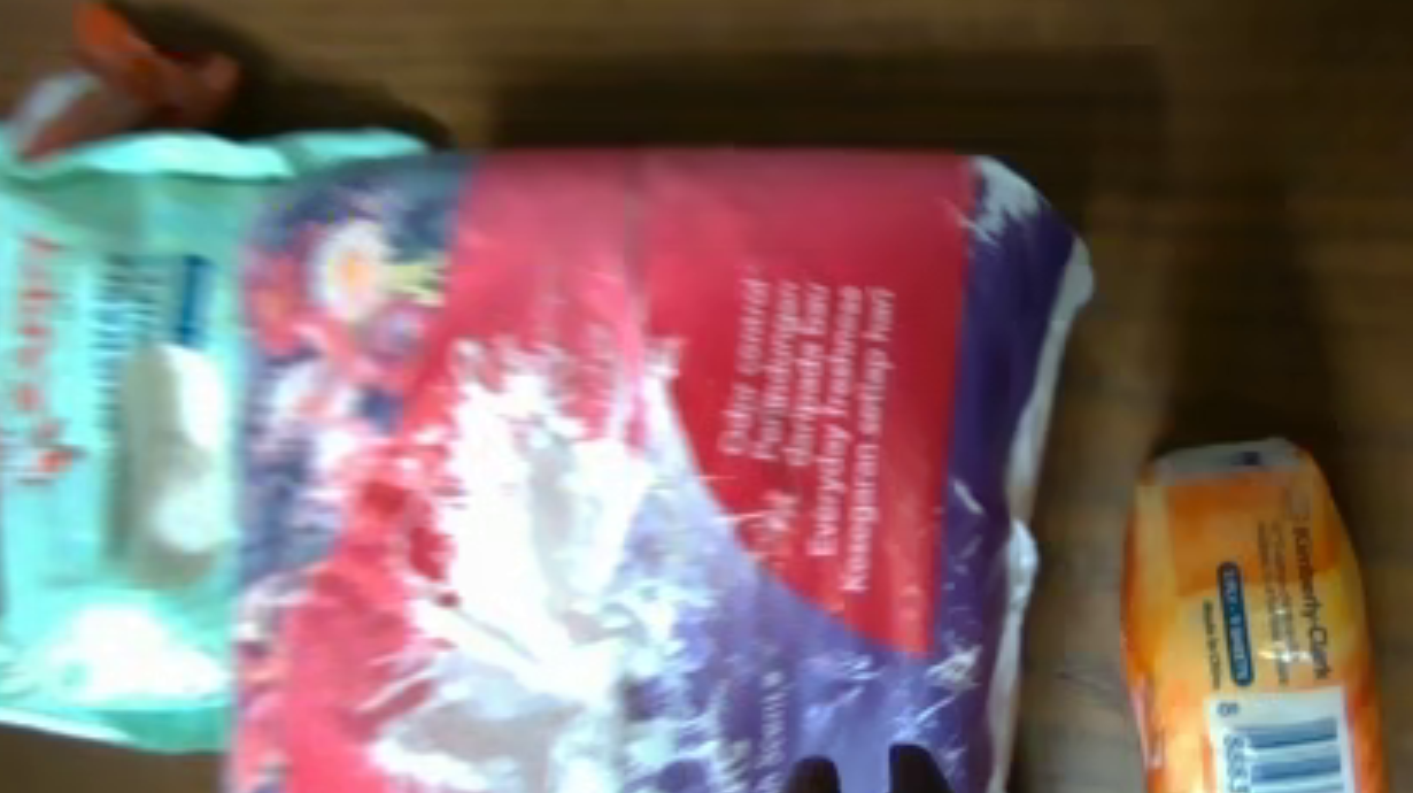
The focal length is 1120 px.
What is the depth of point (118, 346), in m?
0.194
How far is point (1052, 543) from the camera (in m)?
0.191
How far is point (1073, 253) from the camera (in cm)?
14.9
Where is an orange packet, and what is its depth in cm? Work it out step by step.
Position in the image: (1245, 598)
Endpoints: (1148, 775), (1380, 744)
Apparent span = sqrt((1380 - 1148)^2 + (775 - 744)^2) = 234 px
Real span: about 2.7 cm
Depth = focal length * real span / apparent span = 1120 * 2.7 / 234 = 12.9 cm
